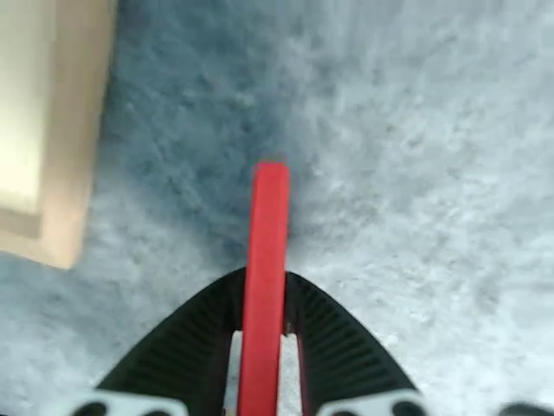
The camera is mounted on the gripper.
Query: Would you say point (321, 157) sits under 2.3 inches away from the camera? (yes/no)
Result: no
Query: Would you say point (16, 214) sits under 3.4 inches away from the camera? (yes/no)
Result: no
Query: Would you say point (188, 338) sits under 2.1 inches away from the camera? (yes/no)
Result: no
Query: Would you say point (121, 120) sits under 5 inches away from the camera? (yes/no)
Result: yes
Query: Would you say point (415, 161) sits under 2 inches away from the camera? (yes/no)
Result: no
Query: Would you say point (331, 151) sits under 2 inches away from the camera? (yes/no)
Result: no
